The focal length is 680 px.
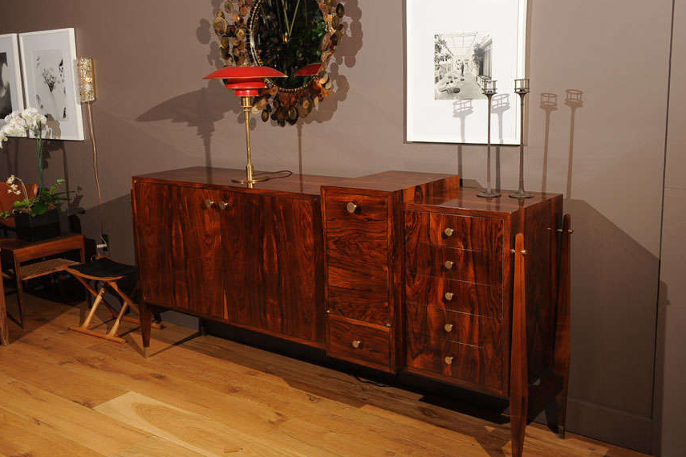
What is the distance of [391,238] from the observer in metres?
3.17

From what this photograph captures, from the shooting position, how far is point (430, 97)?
364cm

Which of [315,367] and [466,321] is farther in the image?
[315,367]

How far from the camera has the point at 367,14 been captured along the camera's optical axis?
378 centimetres

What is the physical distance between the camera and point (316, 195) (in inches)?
137

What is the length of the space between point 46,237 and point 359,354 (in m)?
3.22

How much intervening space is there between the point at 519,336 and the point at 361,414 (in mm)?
1122

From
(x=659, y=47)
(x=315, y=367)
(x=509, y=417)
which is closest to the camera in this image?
(x=659, y=47)

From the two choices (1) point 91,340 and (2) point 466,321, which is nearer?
(2) point 466,321

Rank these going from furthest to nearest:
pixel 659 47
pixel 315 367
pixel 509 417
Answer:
pixel 315 367, pixel 509 417, pixel 659 47

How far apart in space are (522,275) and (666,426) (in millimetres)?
1094

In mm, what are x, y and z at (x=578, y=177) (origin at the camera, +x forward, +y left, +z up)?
(3272, -1120, 240)

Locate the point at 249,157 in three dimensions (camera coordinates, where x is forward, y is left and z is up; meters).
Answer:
(3.96, 0.54, 0.42)

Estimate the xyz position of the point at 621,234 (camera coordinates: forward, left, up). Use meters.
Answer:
(3.20, -1.29, -0.03)

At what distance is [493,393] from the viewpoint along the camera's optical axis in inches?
121

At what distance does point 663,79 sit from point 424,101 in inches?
46.1

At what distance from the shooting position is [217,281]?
4.01 meters

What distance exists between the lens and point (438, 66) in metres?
3.59

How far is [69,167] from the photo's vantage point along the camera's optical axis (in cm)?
576

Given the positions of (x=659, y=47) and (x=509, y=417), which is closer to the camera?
(x=659, y=47)

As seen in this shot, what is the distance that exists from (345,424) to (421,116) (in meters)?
1.67

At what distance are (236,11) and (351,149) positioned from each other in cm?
118

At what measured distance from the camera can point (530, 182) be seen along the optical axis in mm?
3417
